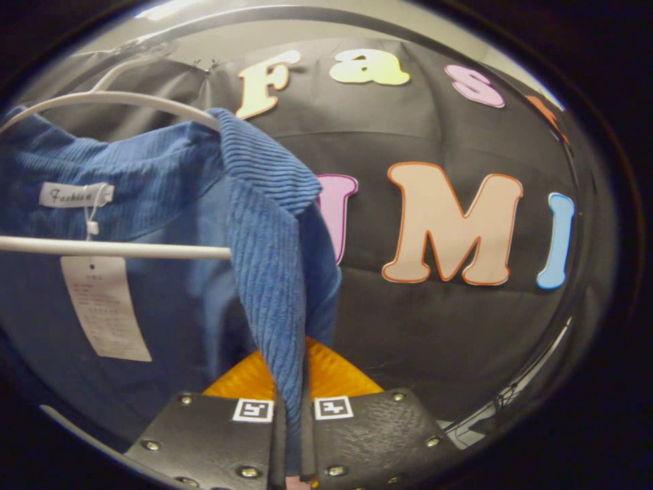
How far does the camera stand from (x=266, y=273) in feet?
0.335

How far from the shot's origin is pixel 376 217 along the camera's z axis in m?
0.483

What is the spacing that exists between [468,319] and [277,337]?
20.65 inches

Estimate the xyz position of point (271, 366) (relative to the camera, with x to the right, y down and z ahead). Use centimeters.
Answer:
(-2.6, 7.0, 9.1)

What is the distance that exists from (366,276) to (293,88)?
66.9 cm

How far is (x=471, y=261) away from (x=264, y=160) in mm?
493

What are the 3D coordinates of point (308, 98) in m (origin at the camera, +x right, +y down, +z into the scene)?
(-0.029, -0.491, 0.499)

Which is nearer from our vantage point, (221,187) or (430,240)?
(221,187)

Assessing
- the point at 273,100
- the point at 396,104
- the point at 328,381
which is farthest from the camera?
the point at 273,100

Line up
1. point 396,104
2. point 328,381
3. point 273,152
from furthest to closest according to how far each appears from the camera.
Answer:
point 396,104 > point 273,152 > point 328,381

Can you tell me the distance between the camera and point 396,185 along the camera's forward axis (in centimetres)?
44.5

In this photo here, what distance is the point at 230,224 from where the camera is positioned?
98 millimetres

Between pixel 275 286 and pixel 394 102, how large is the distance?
59.3cm

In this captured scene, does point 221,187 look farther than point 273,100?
No

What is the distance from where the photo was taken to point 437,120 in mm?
403

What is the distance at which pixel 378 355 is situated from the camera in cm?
49.7

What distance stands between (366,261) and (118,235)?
47.5 centimetres

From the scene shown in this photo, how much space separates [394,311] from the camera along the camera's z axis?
0.487m

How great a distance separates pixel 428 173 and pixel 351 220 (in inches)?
8.66

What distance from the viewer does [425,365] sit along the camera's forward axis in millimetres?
456

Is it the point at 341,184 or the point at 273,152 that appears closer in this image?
the point at 273,152

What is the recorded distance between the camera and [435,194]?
0.417 m

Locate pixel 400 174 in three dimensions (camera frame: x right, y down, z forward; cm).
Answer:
(16.5, -17.1, 42.9)
